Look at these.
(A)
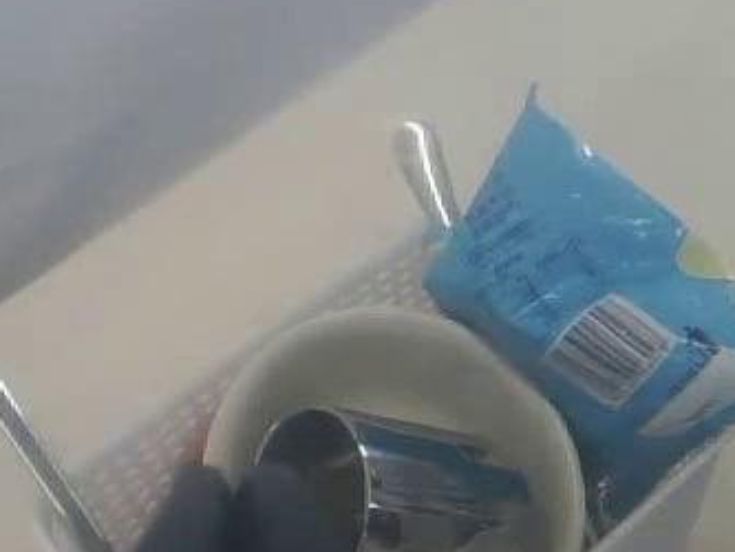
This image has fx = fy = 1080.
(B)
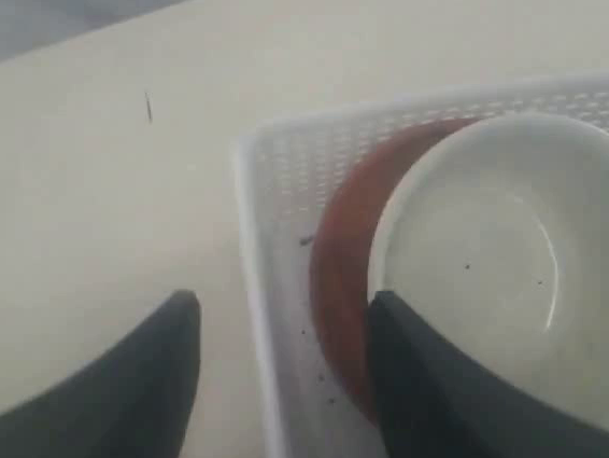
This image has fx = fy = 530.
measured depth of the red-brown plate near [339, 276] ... 22.9 cm
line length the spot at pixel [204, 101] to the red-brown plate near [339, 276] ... 15.2 cm
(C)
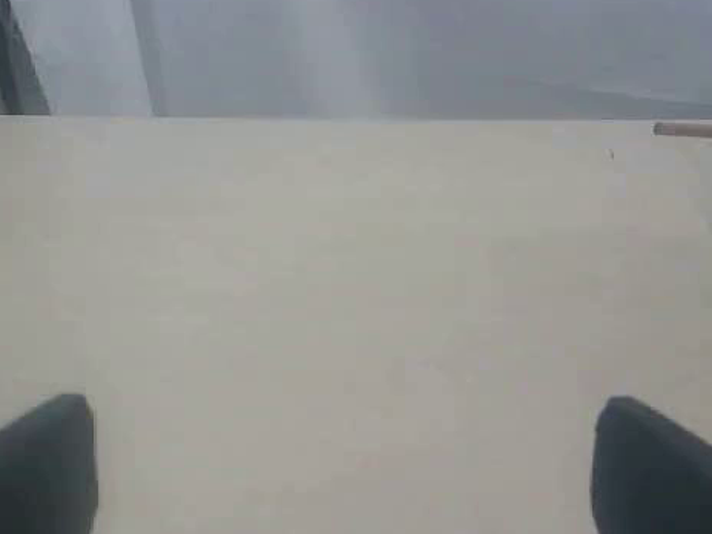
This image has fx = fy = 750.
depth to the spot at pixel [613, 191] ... 59.3 cm
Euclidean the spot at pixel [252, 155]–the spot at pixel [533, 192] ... 23.8 cm
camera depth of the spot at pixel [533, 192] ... 59.3 cm
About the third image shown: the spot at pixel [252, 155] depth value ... 64.9 cm
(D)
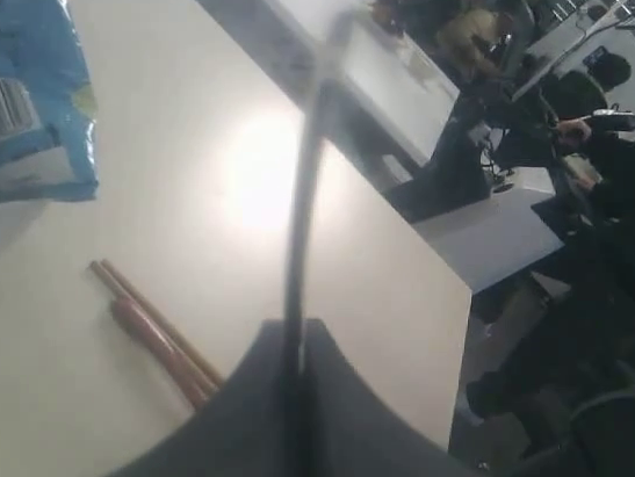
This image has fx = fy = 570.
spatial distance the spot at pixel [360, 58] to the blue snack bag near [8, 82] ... 128.0 cm
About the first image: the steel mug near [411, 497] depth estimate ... 34.4 cm
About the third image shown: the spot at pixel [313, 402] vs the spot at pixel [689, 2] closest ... the spot at pixel [313, 402]
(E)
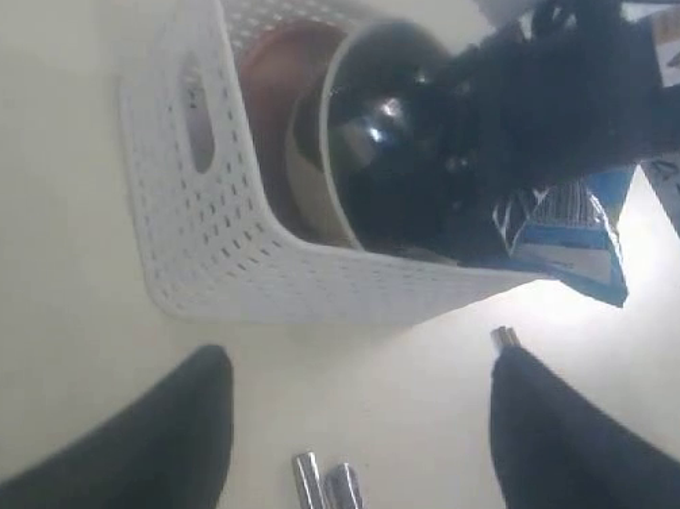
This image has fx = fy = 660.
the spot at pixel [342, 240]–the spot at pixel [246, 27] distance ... 12.0 cm
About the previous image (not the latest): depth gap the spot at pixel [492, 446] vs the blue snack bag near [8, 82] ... 184.0 cm
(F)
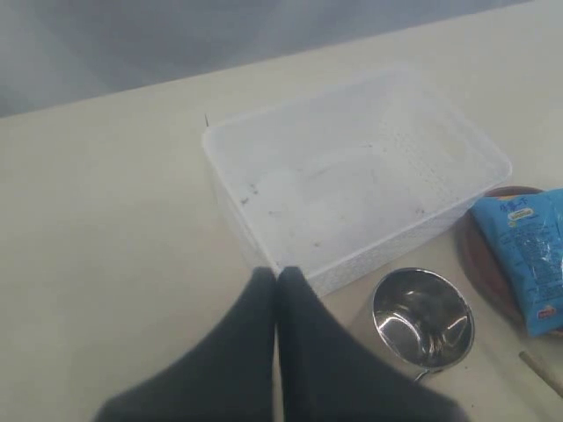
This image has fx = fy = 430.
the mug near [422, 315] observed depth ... 32.9 cm
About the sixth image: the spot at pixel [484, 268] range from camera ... 38.1 cm
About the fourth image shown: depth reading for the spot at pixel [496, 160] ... 213.7 cm
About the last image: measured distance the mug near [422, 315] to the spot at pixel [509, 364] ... 8.4 cm
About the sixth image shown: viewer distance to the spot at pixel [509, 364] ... 34.2 cm
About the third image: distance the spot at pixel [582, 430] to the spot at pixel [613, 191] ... 27.0 cm
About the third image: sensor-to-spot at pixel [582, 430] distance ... 37.9 cm
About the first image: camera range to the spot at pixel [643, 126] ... 60.8 cm
